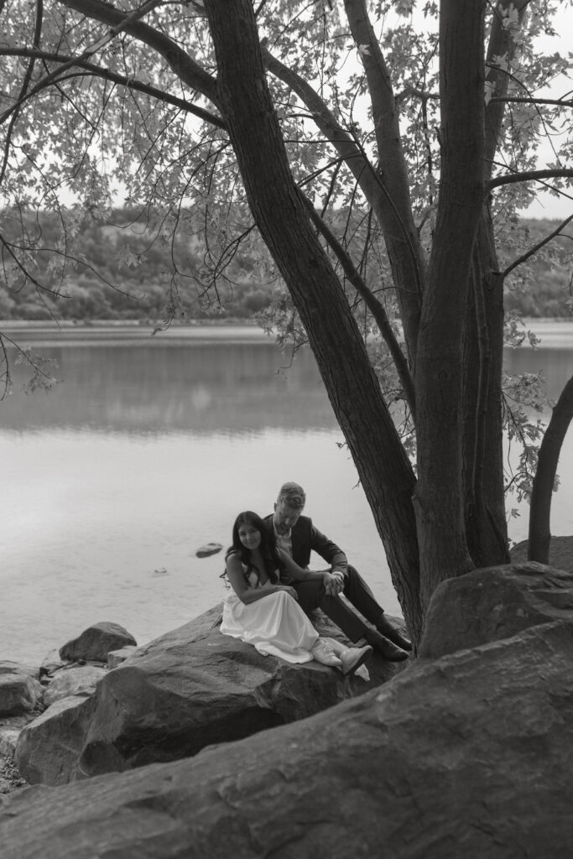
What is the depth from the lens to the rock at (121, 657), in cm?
720.3
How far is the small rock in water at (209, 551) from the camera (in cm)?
1166.4
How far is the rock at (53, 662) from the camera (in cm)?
755.1
